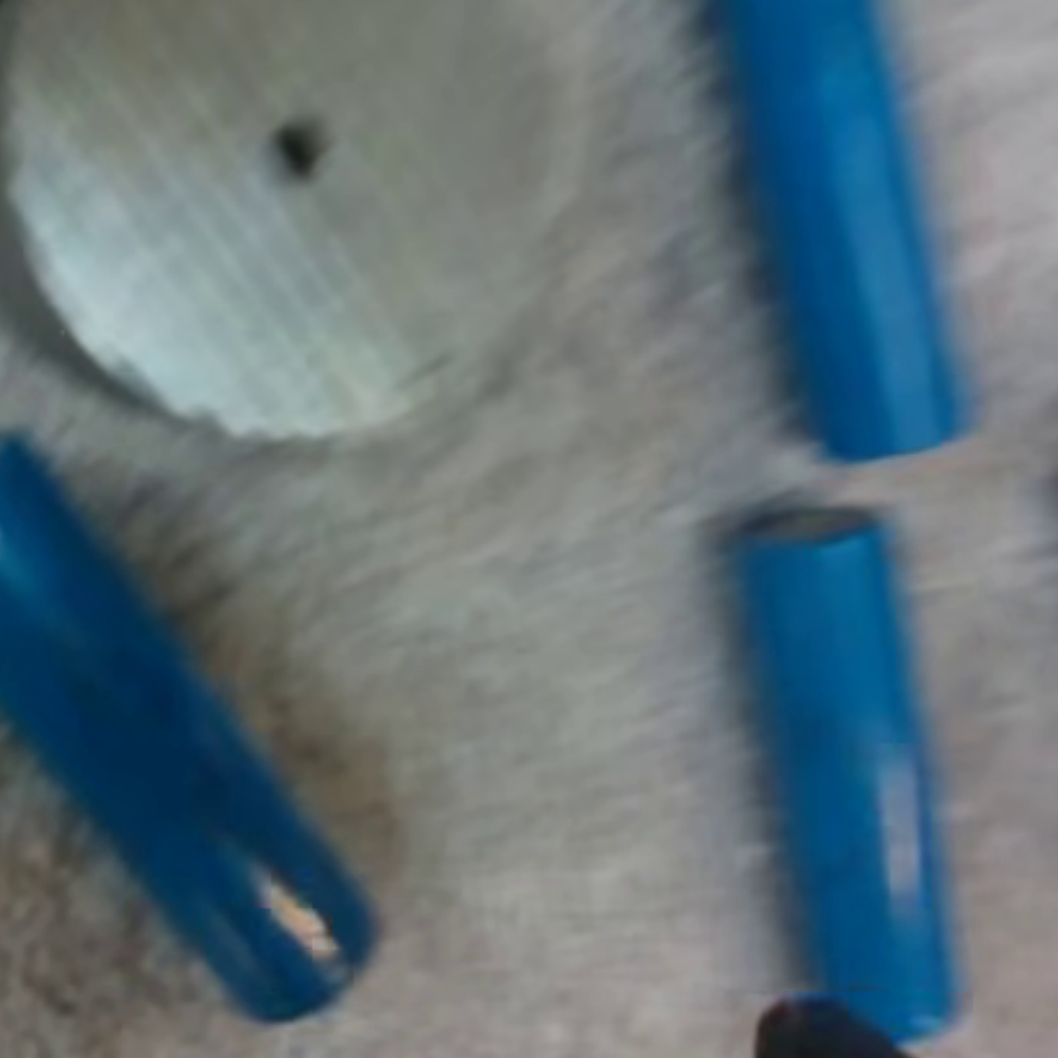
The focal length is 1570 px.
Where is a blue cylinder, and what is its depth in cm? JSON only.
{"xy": [819, 568], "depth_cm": 17.8}
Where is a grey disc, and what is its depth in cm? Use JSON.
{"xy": [274, 207], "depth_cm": 13.2}
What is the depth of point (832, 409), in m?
0.179
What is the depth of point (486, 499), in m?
0.175
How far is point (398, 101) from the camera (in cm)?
13.5
